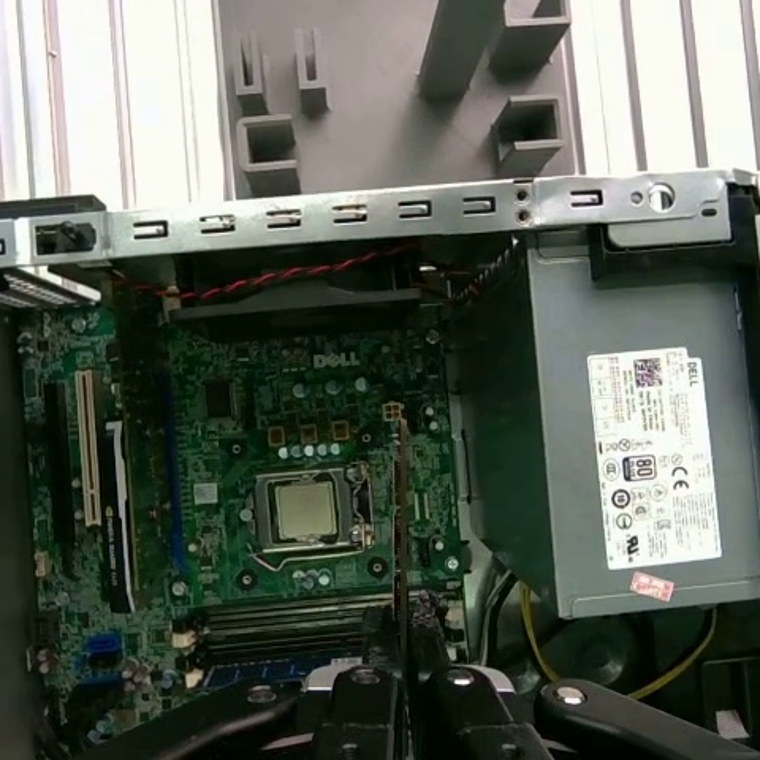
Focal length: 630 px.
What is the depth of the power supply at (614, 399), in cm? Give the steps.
True span ≈ 13.2 cm
Edge pixels: (605, 240), (626, 612)
Span in pixels = √((626 - 605)² + (612 - 240)²) = 373 px
Distance from the camera = focal length × true span / span in pixels = 630 × 13.2 / 373 = 22.3 cm
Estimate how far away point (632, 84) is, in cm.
38.7
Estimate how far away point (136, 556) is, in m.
0.287
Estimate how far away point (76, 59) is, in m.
0.376
